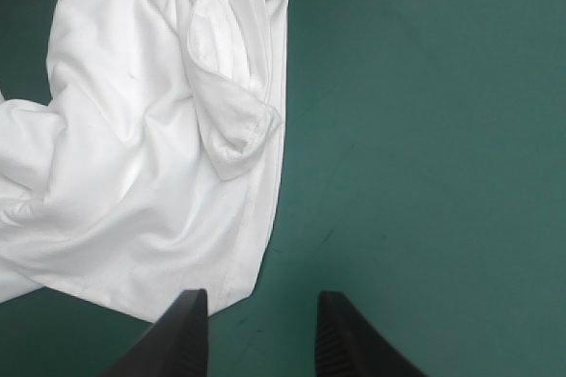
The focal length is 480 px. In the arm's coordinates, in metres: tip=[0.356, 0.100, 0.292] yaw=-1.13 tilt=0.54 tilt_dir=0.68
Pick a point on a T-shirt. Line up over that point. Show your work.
T-shirt: pixel (132, 173)
Spot straight below the gripper: (297, 295)
Offset right in the picture ≈ -0.120 m
Offset up in the picture ≈ 0.084 m
Picture right, in the arm's axes = (cos(yaw), sin(yaw)) = (cos(-1.13), sin(-1.13)) = (0.427, -0.904)
Picture up, in the arm's axes = (-sin(yaw), cos(yaw)) = (0.904, 0.427)
Move = offset right * picture right + offset up * picture up = -0.120 * (0.427, -0.904) + 0.084 * (0.904, 0.427) = (0.025, 0.144) m
Goal = tip + move = (0.356, 0.100) + (0.025, 0.144) = (0.381, 0.244) m
Length of the move = sqrt(0.025^2 + 0.144^2) = 0.146 m
Lined up before the move (within 0.02 m)? 0.146 >= 0.02, so no
